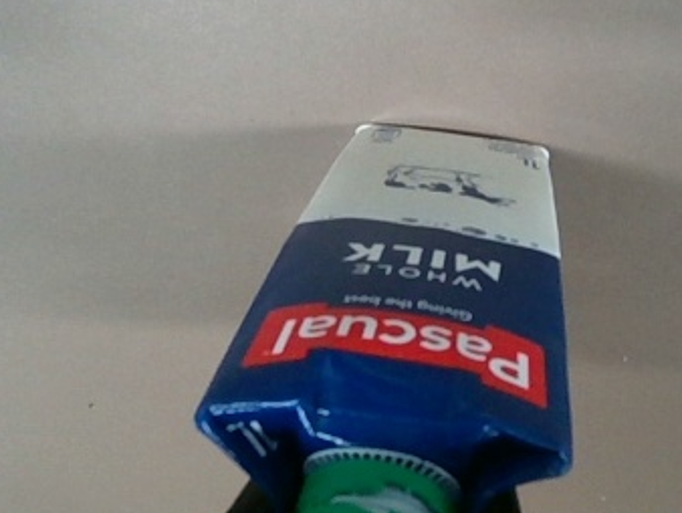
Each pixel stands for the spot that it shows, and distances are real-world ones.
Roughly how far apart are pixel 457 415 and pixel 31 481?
1.075 ft

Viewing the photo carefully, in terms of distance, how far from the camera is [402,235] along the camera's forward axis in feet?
0.614

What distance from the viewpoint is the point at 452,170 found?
233 mm

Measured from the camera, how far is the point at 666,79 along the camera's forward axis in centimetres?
27.8

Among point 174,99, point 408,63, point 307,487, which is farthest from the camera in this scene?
point 174,99

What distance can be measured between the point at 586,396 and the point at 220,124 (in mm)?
192

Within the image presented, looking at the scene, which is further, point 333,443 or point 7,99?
point 7,99

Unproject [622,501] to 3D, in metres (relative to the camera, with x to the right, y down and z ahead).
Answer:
(0.130, 0.113, 0.351)

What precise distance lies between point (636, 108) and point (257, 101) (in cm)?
14.6

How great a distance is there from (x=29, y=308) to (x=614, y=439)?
0.265 meters

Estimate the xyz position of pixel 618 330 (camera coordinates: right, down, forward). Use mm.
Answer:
(117, 31, 319)

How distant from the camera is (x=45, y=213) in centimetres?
34.2

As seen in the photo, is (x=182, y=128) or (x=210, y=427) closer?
(x=210, y=427)

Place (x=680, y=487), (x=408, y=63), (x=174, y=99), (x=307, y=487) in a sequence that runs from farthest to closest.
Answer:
(x=680, y=487), (x=174, y=99), (x=408, y=63), (x=307, y=487)

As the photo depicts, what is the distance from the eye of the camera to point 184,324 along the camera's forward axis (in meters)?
0.352

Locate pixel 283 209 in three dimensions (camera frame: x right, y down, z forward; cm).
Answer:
(-2.3, -2.0, 32.4)

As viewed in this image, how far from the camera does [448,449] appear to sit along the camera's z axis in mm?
132

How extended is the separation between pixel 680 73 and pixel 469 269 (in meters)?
0.158

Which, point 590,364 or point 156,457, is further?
point 156,457

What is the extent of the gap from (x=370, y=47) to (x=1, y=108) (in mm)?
151

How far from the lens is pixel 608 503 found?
353mm

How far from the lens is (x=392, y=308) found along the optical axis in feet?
0.517

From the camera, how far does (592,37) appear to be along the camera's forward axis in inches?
10.90
